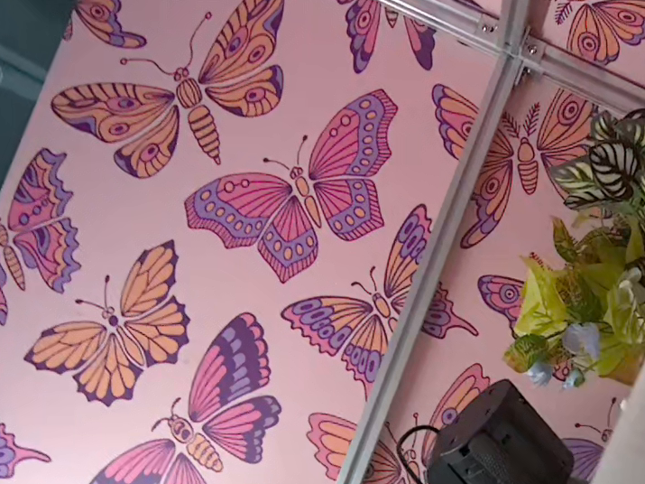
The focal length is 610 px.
- Would you say the point at (551, 181) or the point at (103, 236) is farther from the camera?
= point at (103, 236)
- Camera-to-point at (30, 465) range (centimetres)?
= 87
- does the point at (273, 104) sit further than 57 cm away from the lens
Yes or no?
= yes
- What's the distance to the point at (203, 88) from the camera position (centimetres)?
= 88
- Give the depth of the point at (6, 423) relative to the camera. Answer in centimetres.
= 89
- Could you tell me how far apart the point at (273, 104) and the point at (203, 88) really are (centimetres)?
= 9
